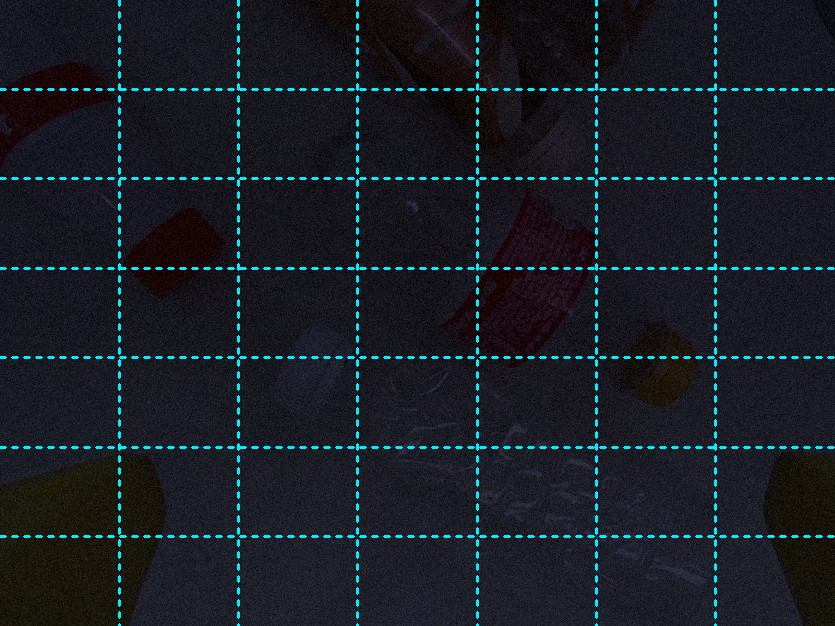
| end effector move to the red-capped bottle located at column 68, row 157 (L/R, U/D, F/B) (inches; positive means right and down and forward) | -5, -1, 4 |
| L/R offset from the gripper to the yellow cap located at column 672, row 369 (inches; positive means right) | 3 |
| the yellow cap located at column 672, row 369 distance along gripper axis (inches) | 5 |
